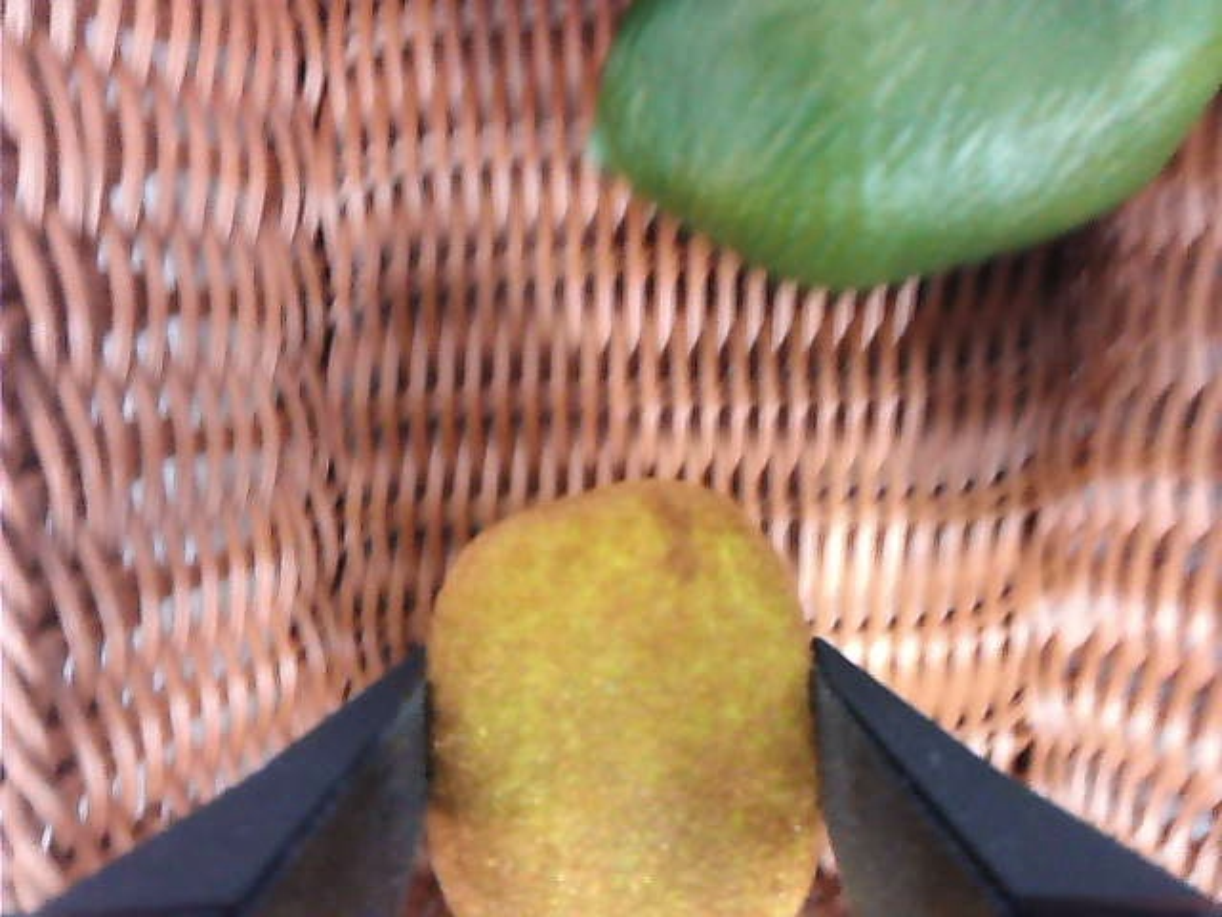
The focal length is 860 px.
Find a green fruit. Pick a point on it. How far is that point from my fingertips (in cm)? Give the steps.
Where the fingertips would meet: at (632, 667), depth: about 12.3 cm
Green fruit: at (898, 125), depth: about 10.4 cm
Forward = object depth - fingertip depth = 10.4 - 12.3 = -1.9 cm
Right of the fingertips: about 3.2 cm
Down from the fingertips: about -7.0 cm
Total distance = sqrt(forward^2 + right^2 + down^2) = sqrt((-1.9)^2 + 3.2^2 + (-7.0)^2) = 7.9 cm
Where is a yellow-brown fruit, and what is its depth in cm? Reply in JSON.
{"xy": [621, 698], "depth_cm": 10.3}
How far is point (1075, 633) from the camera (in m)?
0.15
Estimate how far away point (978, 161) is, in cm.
10.5
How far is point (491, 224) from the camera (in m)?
0.16
